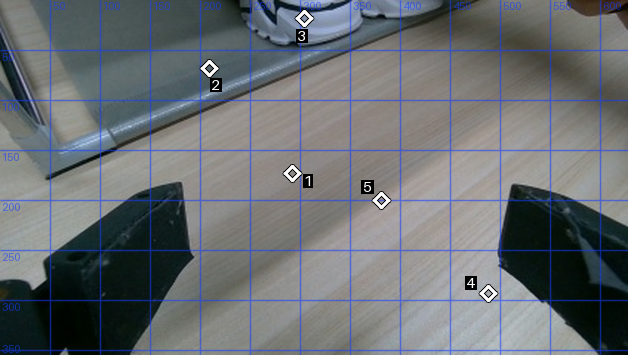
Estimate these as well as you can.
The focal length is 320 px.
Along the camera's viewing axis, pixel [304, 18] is 21.7 cm out.
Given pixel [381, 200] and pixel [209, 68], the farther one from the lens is pixel [209, 68].
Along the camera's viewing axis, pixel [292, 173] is 18.0 cm out.
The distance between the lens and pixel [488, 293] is 15.5 cm.
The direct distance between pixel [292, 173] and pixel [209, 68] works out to 9.7 cm.
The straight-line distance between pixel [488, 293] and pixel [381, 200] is 6.8 cm.
